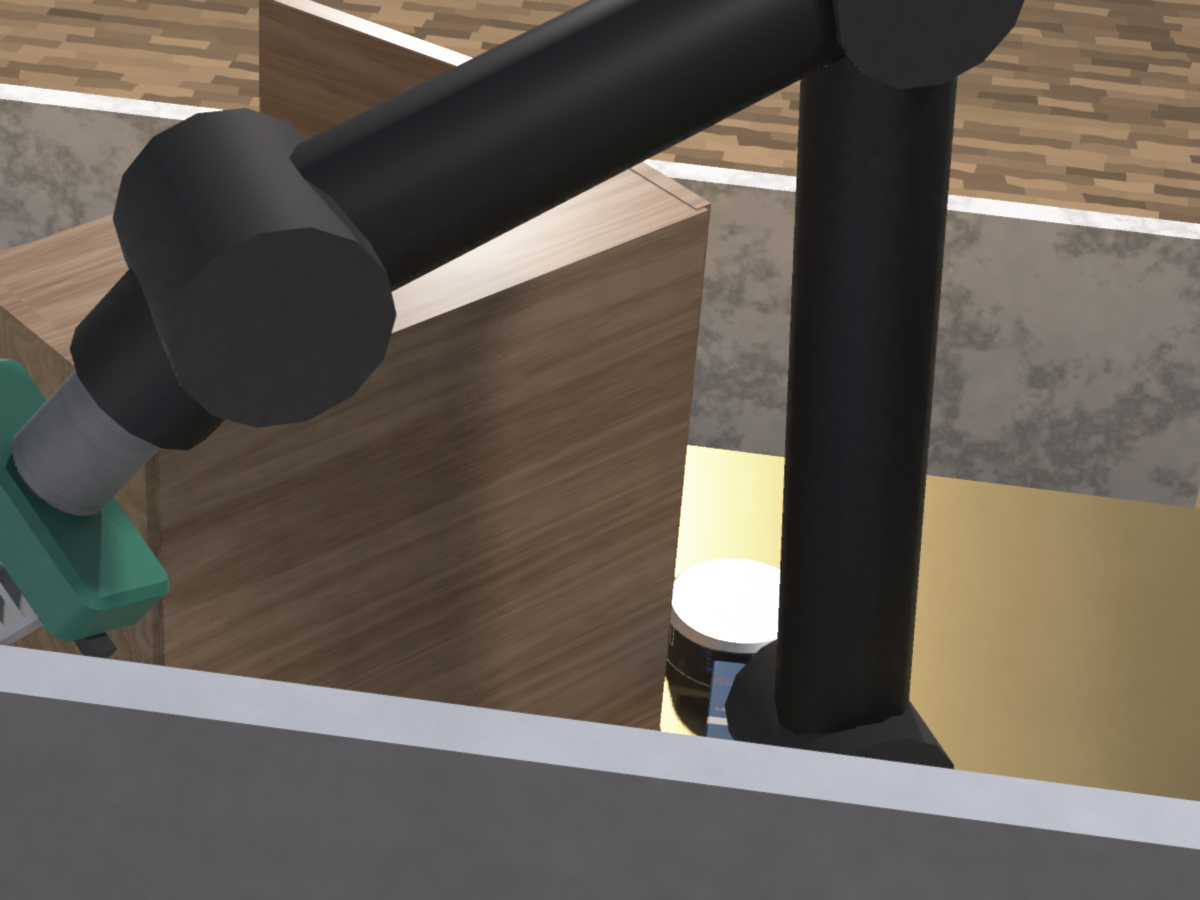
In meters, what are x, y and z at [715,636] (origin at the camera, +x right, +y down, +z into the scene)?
(0.063, 0.102, 1.597)

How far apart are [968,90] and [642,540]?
274.3cm

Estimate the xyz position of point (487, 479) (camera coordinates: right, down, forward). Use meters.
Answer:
(-0.053, 0.014, 1.381)

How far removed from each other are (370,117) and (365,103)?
480mm

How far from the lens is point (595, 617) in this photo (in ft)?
4.896

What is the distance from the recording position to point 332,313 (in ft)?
3.413

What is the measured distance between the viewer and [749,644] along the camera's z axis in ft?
5.231

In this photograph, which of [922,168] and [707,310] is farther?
[707,310]

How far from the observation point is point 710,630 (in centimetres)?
160.1

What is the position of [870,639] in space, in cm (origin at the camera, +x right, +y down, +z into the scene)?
(12.5, 8.7, 133.9)

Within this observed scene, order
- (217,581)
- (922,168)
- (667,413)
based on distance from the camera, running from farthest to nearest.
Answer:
(667,413)
(217,581)
(922,168)

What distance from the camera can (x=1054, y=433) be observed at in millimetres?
1954

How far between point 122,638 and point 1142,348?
844 mm

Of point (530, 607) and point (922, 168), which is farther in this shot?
point (530, 607)

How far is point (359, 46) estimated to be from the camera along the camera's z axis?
1.532m

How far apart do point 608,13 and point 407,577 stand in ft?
1.204

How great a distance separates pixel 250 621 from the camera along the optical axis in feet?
4.319

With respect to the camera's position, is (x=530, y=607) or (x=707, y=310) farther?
(x=707, y=310)

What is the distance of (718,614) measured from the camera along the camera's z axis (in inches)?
63.53

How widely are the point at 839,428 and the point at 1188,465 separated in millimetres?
745

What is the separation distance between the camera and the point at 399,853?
82.8 centimetres

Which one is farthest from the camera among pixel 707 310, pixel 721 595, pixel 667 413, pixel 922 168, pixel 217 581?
pixel 707 310

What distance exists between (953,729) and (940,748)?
0.218 m
